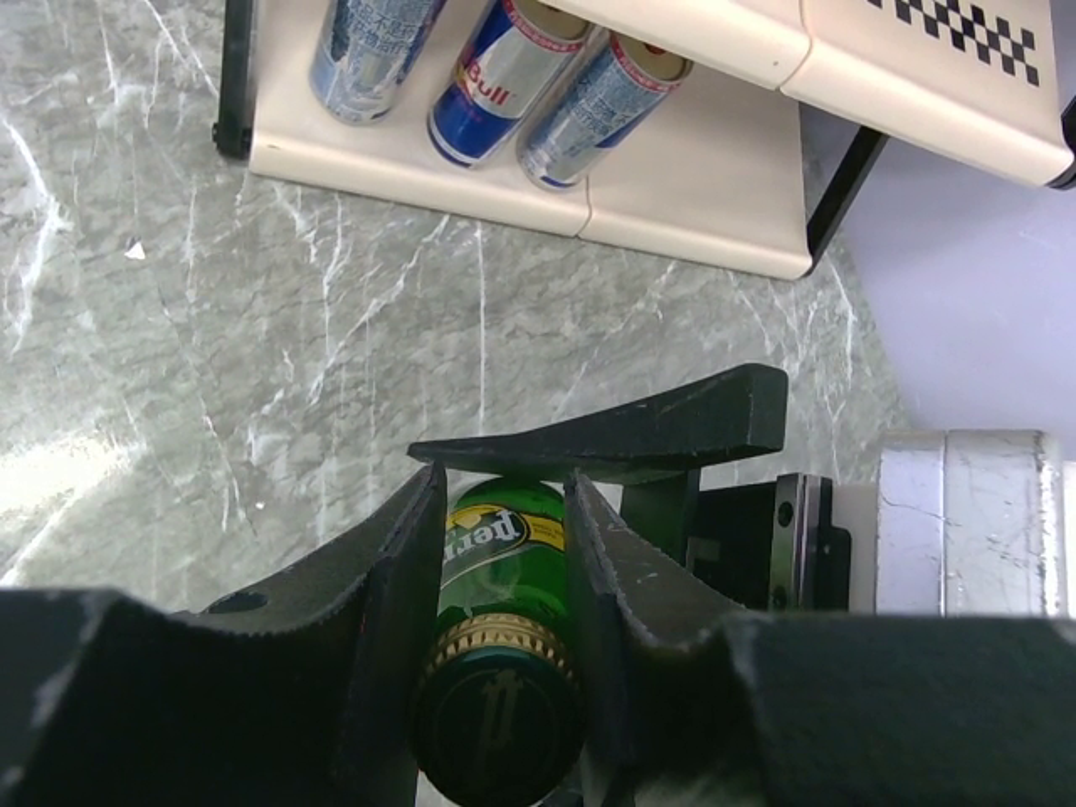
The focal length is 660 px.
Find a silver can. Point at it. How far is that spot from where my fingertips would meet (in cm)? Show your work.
Where the fingertips would meet: pixel (509, 486), depth ≈ 14.9 cm
Silver can: pixel (372, 41), depth ≈ 33.7 cm
Ahead = object depth − fingertip depth = 33.7 − 14.9 = 18.8 cm
Right of the fingertips ≈ -7.9 cm
Down from the fingertips ≈ -20.7 cm
Straight-line distance = √(ahead² + right² + down²) = √(18.8² + (-7.9)² + (-20.7)²) = 29.1 cm
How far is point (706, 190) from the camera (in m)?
0.540
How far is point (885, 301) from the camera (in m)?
0.664
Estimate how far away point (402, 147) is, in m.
0.422
